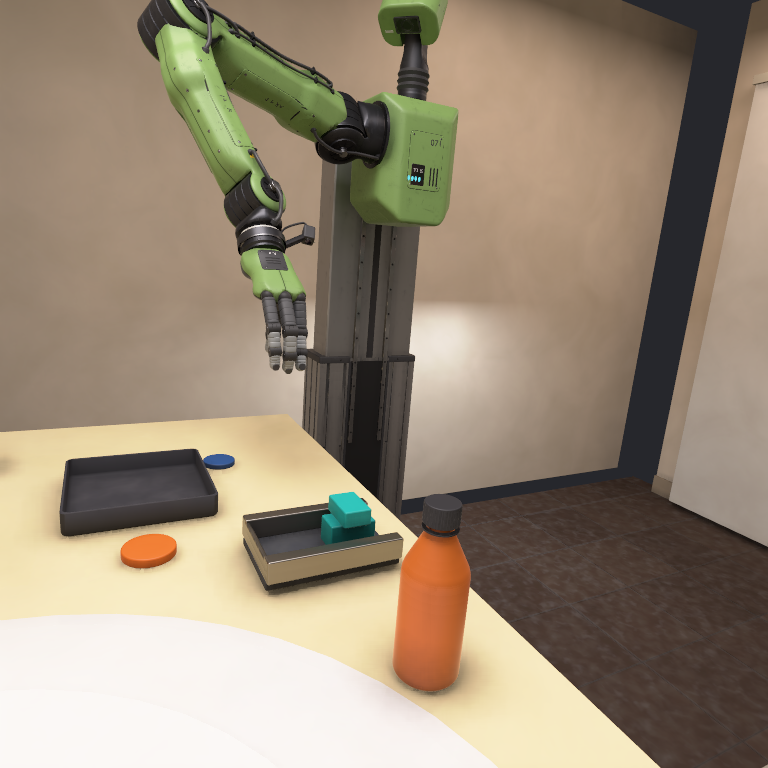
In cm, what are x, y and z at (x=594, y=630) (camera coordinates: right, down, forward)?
(73.0, 85.5, 191.9)

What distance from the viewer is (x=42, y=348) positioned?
1.945 m

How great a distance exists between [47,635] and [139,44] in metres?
2.042

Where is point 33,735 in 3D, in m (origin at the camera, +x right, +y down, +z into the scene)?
(-0.197, 0.198, 0.311)

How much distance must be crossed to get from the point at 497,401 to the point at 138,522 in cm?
250.4

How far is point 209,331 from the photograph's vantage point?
86.20 inches

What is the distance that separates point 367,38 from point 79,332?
158.2 centimetres

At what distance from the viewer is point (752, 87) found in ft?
8.658

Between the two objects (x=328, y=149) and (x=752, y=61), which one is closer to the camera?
(x=328, y=149)

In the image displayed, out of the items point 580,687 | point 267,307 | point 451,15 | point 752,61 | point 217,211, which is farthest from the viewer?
point 752,61

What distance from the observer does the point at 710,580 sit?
2.296 metres

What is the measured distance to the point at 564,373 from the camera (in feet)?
10.253

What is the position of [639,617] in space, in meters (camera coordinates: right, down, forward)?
(0.928, 0.848, 2.011)

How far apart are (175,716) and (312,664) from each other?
115mm

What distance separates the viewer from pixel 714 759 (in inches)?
56.72

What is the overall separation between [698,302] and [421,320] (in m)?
1.514

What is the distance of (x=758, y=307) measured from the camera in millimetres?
2581

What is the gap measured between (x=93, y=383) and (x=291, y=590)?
1830 millimetres

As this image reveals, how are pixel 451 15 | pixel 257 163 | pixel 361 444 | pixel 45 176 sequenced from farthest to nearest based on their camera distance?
pixel 451 15 → pixel 45 176 → pixel 361 444 → pixel 257 163

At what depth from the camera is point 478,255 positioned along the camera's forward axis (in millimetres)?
2676

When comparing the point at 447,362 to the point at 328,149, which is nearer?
the point at 328,149

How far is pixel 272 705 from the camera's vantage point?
0.365 m
